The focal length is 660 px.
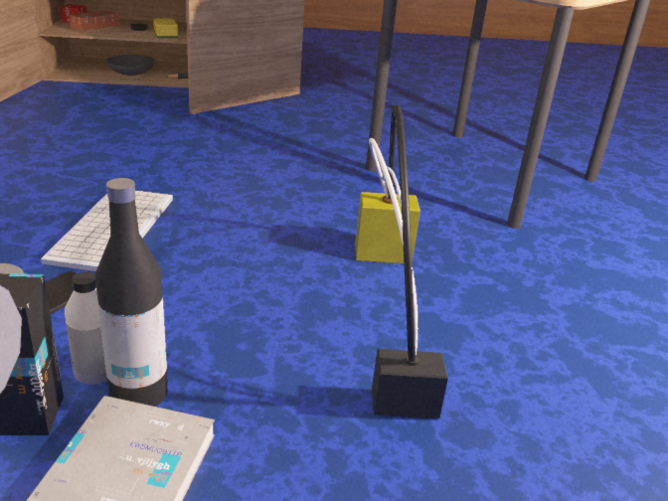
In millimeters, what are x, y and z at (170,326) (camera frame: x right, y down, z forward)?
(-249, 116, 997)

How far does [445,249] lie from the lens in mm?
1281

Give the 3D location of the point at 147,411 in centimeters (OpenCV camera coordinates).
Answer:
(-22.9, 19.7, 80.4)

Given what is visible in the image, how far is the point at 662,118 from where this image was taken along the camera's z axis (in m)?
2.14

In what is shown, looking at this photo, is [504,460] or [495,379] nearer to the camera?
[504,460]

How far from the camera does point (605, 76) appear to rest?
101.79 inches

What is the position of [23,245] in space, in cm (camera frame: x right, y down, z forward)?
(-55.8, -1.0, 116.8)

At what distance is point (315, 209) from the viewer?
138.7cm

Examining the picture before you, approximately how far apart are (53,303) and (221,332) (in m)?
0.27

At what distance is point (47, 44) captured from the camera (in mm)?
2042

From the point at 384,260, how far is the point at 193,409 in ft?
1.61

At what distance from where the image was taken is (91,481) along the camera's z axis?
2.316 feet

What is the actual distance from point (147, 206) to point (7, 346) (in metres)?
0.94

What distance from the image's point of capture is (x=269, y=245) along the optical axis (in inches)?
48.81

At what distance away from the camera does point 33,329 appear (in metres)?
0.72

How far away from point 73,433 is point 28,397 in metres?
0.07

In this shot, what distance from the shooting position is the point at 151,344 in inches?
31.43

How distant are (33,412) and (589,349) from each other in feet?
2.61

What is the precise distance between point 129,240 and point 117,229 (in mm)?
19
